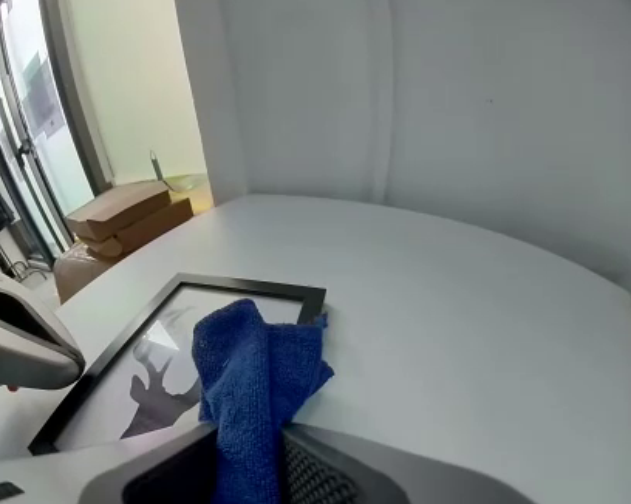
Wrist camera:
The camera is separated from the cloth @ (255,359) by 3.7in.
Looking through the camera, the spot at pixel (331,274) is about 9.3in away.
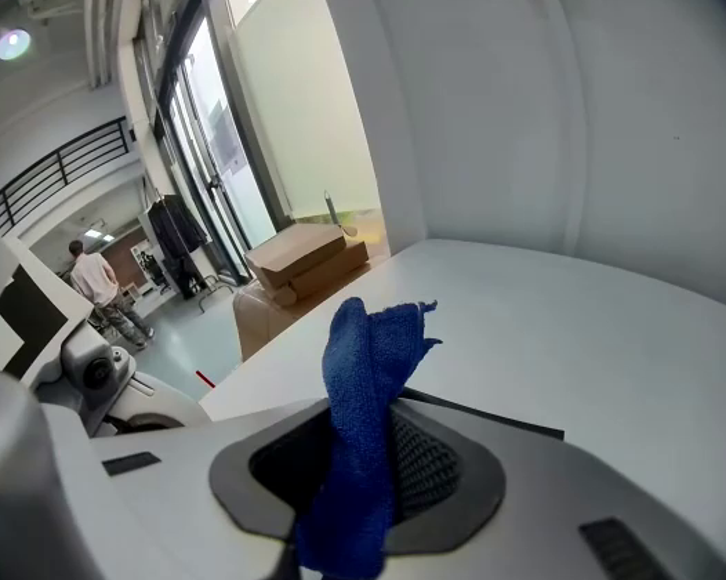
The camera is separated from the spot at pixel (468,388) by 5.6in.
Looking through the camera, the spot at pixel (450,383) is about 6.0in away.
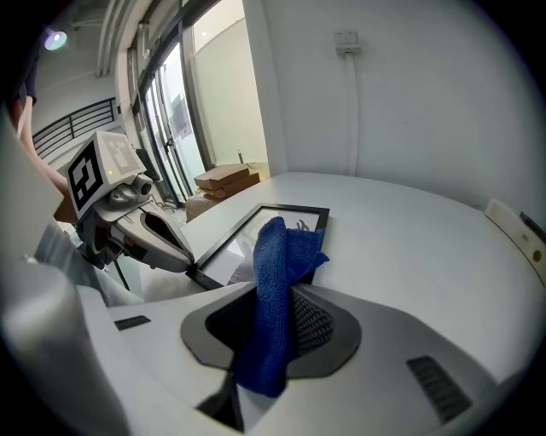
The camera is separated from the cloth @ (275,273) by 3.7in.
Looking through the camera, the spot at pixel (227,193) is about 19.9in away.
